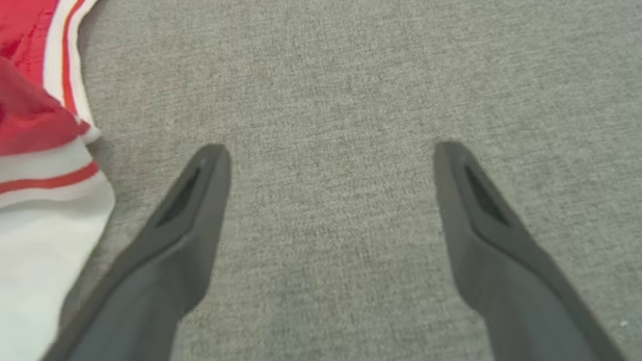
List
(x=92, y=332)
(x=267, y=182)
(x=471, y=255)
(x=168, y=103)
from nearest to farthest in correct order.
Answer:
(x=92, y=332)
(x=471, y=255)
(x=267, y=182)
(x=168, y=103)

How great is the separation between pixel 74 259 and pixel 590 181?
14.5 centimetres

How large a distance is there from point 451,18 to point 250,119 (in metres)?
0.083

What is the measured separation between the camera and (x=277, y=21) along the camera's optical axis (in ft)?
0.639

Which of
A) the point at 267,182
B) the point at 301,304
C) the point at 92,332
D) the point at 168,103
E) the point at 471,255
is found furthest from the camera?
the point at 168,103

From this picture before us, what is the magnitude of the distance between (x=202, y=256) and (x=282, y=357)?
52 mm

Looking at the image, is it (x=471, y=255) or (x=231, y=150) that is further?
(x=231, y=150)

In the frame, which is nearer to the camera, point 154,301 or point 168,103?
point 154,301

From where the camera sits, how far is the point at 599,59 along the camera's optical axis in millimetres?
165

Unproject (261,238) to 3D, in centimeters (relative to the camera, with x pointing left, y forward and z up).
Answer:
(1.6, 14.4, -1.6)

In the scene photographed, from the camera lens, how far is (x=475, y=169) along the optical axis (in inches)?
3.85

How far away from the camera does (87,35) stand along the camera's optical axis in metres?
0.206

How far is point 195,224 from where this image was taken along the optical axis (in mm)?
84

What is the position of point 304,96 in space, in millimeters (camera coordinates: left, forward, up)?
(5, 171, 28)

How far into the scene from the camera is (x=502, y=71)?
166mm

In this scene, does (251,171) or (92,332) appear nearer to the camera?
(92,332)

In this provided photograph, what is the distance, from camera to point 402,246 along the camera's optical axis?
138 millimetres

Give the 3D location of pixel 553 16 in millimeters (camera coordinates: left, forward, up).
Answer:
(-84, 179, 59)

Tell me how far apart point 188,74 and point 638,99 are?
149 millimetres

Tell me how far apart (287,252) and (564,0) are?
138 millimetres

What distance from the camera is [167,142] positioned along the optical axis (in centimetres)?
16.7

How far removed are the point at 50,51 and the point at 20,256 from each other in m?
0.088

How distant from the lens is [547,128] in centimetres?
15.3
